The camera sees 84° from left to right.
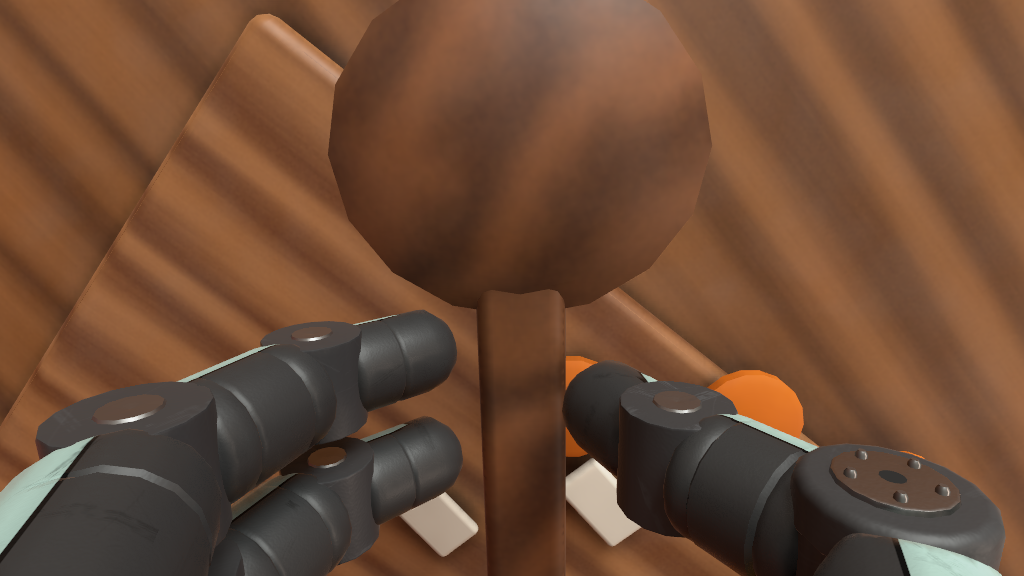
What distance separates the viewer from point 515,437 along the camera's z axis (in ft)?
0.539

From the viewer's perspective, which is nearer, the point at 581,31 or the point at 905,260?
the point at 581,31

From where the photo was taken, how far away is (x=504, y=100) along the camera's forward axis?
0.136 m

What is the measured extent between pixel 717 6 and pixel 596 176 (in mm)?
166

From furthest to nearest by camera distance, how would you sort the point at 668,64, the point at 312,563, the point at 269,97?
the point at 269,97 > the point at 668,64 > the point at 312,563

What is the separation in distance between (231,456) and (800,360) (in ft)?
0.914

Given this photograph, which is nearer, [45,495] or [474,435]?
[45,495]

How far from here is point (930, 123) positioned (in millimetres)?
264

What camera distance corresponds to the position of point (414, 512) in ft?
0.931

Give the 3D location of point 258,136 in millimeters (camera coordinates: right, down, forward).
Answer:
(-113, -68, 255)

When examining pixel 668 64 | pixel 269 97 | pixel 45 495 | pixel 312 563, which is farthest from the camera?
pixel 269 97

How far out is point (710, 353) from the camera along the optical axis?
29.3 cm

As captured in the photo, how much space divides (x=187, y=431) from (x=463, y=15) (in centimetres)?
10.5

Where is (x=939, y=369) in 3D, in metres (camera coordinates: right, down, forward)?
(0.219, 0.042, 0.292)

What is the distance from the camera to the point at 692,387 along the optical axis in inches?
5.07

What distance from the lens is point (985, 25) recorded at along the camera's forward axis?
25.4 cm

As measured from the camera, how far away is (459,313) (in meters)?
0.273

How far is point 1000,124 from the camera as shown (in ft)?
0.865

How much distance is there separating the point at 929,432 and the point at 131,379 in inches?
16.20

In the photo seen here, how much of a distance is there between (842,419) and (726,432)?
239 millimetres

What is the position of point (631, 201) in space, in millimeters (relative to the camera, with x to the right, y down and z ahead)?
(30, -21, 142)

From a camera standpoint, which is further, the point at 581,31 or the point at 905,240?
the point at 905,240

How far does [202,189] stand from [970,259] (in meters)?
0.367
